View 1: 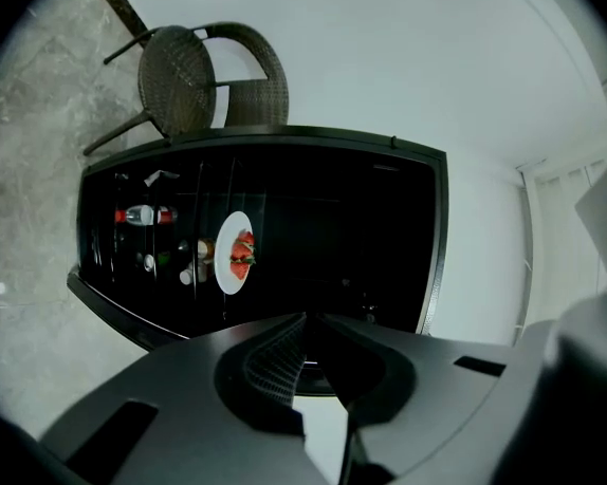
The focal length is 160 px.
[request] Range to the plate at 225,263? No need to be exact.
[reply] Roughly 0.26m from the viewpoint.
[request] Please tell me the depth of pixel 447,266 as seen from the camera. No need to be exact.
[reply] Roughly 0.74m from the viewpoint.
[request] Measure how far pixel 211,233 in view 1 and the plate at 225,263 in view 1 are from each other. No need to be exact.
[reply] Looks like 0.32m.
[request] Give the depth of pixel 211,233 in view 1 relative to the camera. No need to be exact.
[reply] Pixel 211,233 in view 1 sits about 0.52m away.
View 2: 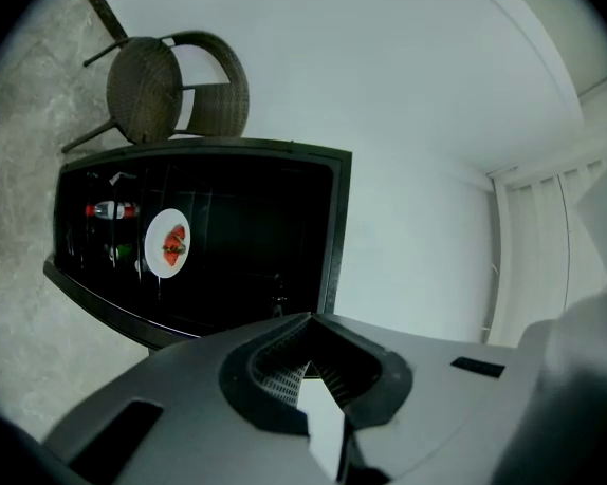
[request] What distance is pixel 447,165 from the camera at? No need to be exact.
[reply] I'd estimate 0.83m.
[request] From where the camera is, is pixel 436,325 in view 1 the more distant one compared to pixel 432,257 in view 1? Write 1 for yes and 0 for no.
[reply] 1
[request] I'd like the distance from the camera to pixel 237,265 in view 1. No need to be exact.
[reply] It's about 0.28m away.
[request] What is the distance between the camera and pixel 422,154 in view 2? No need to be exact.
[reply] About 0.80m from the camera.
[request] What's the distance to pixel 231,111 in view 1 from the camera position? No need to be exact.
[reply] About 0.53m.
